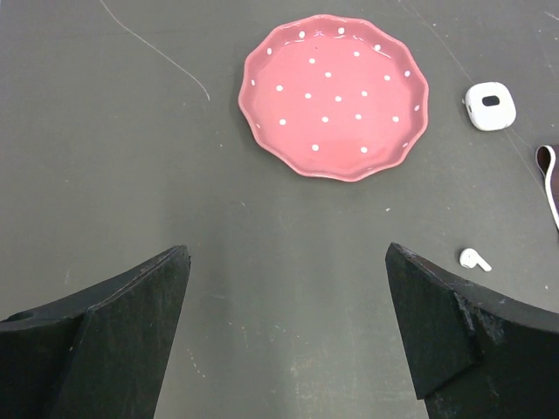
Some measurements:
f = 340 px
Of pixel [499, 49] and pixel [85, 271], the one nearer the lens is pixel [85, 271].
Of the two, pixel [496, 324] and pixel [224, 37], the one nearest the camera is pixel [496, 324].
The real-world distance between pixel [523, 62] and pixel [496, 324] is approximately 17.7 inches.
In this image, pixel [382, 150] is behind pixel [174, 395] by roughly 2.3 inches.
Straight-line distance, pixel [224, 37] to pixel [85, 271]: 11.5 inches.
